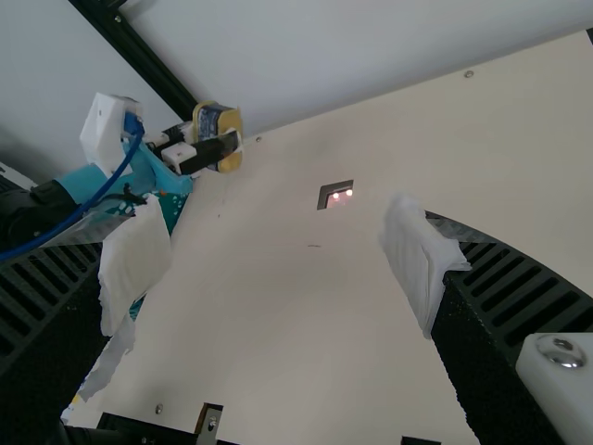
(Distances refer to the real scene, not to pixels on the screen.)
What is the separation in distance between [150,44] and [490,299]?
857 millimetres

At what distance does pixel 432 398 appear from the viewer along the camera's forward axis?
1.235 ft

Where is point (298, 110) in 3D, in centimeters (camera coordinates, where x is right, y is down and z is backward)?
(0.3, -24.8, -81.1)

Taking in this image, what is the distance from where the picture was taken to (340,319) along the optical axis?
479 millimetres

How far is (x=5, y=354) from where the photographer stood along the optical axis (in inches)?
2.57

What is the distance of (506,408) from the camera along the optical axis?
66 mm

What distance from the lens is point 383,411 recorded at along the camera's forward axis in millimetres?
393

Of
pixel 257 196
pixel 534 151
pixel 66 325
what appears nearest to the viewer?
pixel 66 325

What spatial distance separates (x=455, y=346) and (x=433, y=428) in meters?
0.346

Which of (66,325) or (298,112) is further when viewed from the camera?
(298,112)

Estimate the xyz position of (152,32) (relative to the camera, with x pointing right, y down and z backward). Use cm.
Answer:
(-29.4, -38.3, -73.0)

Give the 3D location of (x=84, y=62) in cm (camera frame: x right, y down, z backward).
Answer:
(-48.6, -36.4, -82.1)

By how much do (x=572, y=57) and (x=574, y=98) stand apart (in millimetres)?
83

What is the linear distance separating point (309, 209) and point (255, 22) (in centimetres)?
36.6

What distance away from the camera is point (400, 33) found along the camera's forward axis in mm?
629

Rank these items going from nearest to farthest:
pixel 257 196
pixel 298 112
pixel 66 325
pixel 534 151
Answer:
1. pixel 66 325
2. pixel 534 151
3. pixel 257 196
4. pixel 298 112

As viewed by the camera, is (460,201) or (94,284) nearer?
(94,284)

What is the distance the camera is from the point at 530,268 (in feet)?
0.261

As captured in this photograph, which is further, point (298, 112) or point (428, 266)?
point (298, 112)

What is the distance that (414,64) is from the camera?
26.23 inches

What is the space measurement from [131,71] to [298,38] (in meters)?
0.404

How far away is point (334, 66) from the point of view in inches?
27.80

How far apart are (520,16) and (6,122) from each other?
4.321 feet
